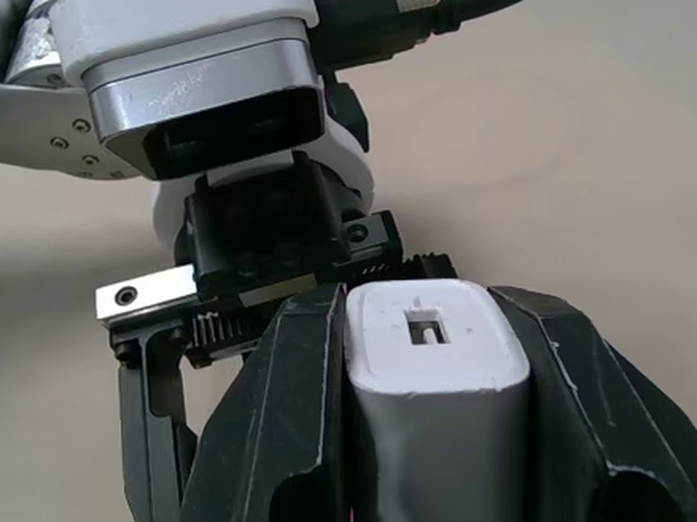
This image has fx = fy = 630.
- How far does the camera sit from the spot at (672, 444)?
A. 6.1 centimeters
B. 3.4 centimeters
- A.
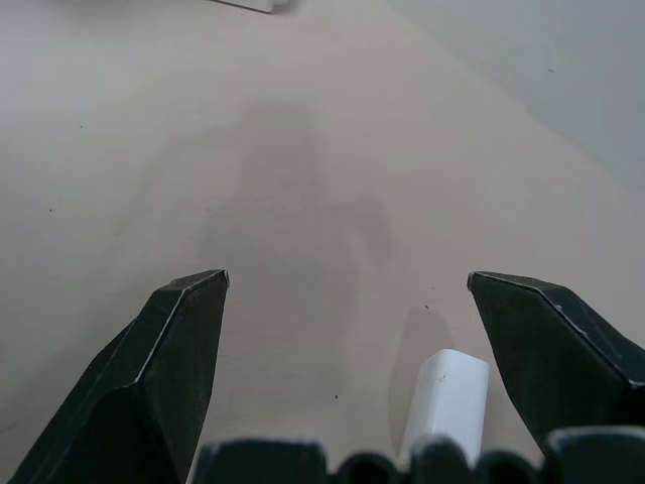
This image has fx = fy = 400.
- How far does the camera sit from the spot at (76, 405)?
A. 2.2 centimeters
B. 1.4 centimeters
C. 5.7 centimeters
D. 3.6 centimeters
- C.
